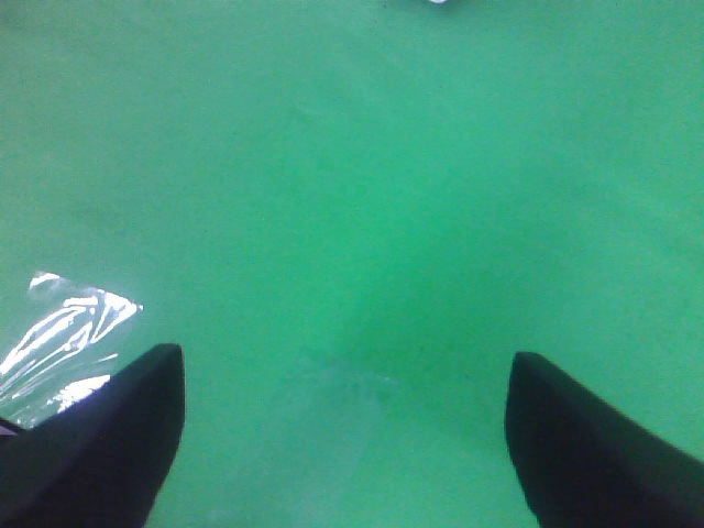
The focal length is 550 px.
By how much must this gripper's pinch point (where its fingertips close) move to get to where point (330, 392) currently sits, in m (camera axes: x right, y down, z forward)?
(-0.012, 0.051, 0.187)

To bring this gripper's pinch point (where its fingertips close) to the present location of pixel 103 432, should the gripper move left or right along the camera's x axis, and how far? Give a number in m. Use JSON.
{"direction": "left", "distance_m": 0.035}

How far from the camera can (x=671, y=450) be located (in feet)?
0.288

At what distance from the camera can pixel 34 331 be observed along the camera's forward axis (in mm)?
295

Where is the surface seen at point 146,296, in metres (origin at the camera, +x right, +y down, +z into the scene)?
(-0.112, 0.029, 0.302)

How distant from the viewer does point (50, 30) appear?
1.015 ft

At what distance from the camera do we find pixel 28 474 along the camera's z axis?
6.4cm

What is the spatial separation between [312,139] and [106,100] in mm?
116

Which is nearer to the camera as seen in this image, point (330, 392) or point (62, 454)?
point (62, 454)

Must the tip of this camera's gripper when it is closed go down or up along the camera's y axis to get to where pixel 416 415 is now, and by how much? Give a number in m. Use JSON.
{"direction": "down", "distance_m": 0.065}

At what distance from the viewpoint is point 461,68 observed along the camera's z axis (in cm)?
33.2

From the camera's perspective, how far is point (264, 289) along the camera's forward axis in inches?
12.15

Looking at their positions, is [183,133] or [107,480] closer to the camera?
[107,480]

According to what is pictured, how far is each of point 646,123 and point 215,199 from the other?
10.42 inches

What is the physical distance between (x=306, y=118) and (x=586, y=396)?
0.248 metres

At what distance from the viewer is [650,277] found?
33.3 centimetres

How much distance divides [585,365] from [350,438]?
0.143 m

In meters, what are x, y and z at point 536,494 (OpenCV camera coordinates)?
(0.037, 0.050, 0.111)

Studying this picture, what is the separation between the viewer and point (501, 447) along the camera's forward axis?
315 mm

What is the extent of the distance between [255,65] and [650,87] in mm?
242

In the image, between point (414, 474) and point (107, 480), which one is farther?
point (414, 474)

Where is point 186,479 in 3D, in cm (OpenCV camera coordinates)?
(-8.8, 12.5, 29.6)

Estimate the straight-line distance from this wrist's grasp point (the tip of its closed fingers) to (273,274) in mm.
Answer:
195

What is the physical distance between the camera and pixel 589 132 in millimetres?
337

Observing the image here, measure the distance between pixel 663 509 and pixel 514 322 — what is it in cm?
25.2
